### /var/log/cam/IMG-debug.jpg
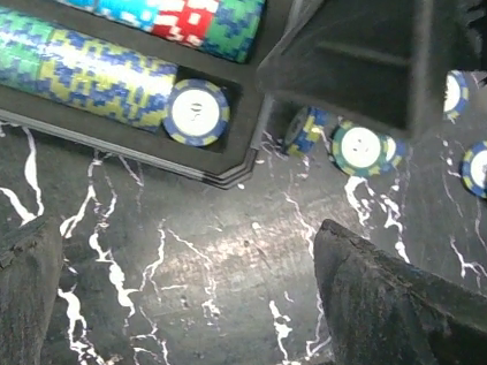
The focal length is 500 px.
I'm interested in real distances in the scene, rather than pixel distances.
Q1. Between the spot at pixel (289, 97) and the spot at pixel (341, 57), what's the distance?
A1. Somewhere around 0.03 m.

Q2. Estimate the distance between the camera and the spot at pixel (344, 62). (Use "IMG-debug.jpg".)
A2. Estimated at 0.17 m.

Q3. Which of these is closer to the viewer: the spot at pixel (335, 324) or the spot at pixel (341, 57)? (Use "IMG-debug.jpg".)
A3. I'd say the spot at pixel (335, 324).

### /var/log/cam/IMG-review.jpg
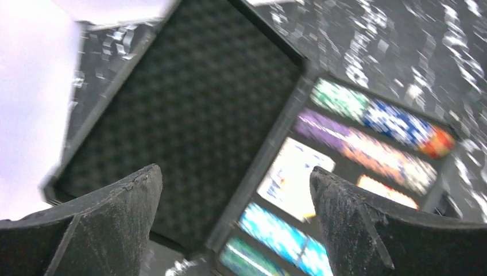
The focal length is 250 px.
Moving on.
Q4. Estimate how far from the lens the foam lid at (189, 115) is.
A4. Around 0.33 m.

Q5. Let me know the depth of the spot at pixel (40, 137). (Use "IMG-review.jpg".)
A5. Around 0.48 m.

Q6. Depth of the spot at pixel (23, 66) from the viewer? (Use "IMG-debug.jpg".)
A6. It's roughly 0.24 m from the lens.

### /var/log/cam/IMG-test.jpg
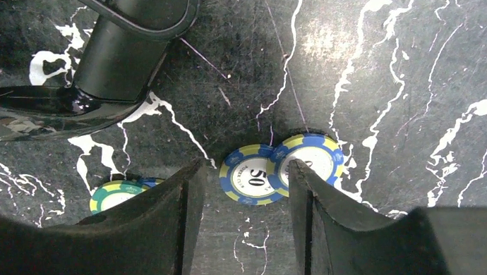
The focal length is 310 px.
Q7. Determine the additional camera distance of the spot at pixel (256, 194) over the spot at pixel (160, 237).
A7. Roughly 0.08 m farther from the camera.

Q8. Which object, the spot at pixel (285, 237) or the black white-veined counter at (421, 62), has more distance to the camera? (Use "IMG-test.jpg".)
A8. Probably the spot at pixel (285, 237).

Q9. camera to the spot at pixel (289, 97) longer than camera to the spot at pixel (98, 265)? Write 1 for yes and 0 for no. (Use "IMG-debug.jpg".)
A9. 0

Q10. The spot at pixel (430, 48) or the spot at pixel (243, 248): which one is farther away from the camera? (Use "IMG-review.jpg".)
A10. The spot at pixel (430, 48) is the farther one.

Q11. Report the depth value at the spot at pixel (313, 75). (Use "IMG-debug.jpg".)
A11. That's 0.19 m.

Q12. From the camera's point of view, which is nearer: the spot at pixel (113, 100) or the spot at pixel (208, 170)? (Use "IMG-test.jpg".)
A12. Pretty sure it's the spot at pixel (113, 100).

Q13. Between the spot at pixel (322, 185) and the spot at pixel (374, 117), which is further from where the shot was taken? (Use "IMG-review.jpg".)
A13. The more distant is the spot at pixel (374, 117).

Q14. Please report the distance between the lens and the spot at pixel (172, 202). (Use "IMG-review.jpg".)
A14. Its depth is about 0.34 m.

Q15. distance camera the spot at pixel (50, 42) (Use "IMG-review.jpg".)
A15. Looks like 0.51 m.

